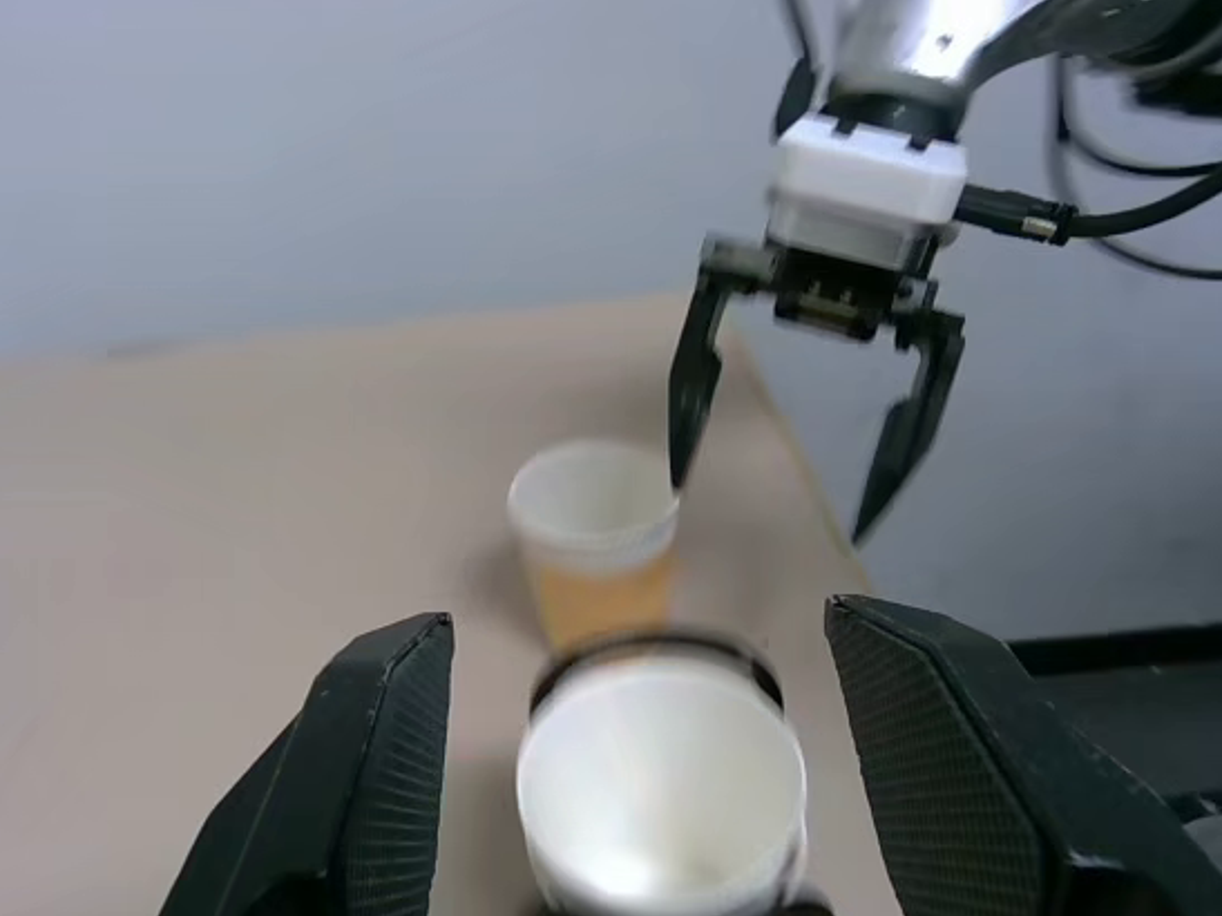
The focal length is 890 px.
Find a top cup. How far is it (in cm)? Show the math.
Position in the image: (593, 510)
Edge pixels: (524, 554), (675, 519)
Span in the image = √((675 − 524)² + (554 − 519)²) = 155 px
True span ≈ 6.2 cm
Depth = focal length × true span / span in the image = 890 × 6.2 / 155 = 35.6 cm
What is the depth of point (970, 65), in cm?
25.8
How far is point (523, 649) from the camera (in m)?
0.382
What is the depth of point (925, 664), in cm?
7.7
